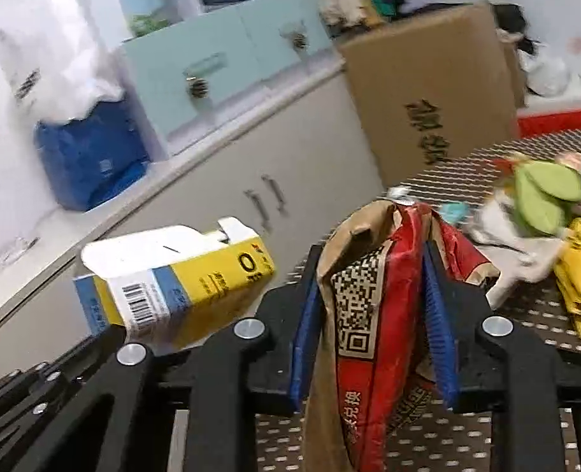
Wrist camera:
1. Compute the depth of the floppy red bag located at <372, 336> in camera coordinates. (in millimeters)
97
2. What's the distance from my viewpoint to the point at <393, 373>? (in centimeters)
9.7
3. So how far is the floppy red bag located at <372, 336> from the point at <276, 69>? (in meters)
1.140
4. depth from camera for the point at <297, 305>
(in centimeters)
9.1
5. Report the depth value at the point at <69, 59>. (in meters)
0.708
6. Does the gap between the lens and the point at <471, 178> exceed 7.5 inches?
yes
